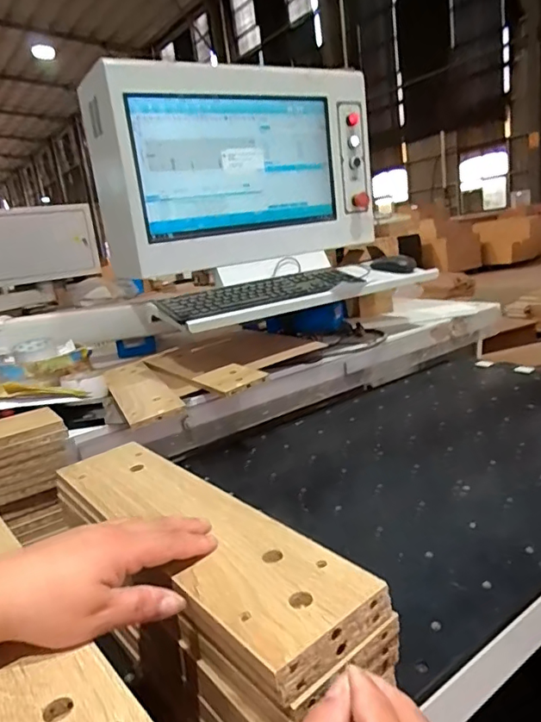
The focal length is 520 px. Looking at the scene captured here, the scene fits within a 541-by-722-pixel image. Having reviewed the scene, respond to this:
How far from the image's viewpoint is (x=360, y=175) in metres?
1.206

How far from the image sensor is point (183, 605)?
0.327 metres

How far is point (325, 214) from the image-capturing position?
3.962ft

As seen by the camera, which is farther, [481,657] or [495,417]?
[495,417]

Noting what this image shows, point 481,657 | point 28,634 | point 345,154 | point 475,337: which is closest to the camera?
point 28,634

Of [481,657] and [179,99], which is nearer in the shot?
[481,657]

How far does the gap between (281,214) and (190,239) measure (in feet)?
0.738

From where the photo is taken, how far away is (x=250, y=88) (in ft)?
3.759

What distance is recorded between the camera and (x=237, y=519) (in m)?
0.420

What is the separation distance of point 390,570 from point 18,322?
992 mm

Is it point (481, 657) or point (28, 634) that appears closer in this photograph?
point (28, 634)

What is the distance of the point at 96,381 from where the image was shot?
0.964 metres

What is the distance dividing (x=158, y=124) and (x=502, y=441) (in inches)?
32.60

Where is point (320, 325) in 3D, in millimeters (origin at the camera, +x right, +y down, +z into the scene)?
(125, -90, 1309)

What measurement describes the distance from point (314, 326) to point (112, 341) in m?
0.492

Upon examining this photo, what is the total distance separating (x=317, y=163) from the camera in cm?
116.0

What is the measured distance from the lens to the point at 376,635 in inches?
12.52

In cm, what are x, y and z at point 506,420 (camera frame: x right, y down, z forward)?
(42.0, 10.5, 92.2)

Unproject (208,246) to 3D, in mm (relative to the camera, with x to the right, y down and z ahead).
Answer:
(-132, -242, 1099)

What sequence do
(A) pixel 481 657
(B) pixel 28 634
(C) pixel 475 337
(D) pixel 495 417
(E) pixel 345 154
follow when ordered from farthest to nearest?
(C) pixel 475 337, (E) pixel 345 154, (D) pixel 495 417, (A) pixel 481 657, (B) pixel 28 634

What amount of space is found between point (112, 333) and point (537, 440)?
2.929 ft

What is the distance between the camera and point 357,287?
105.4 centimetres

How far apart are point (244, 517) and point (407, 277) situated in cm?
83.4
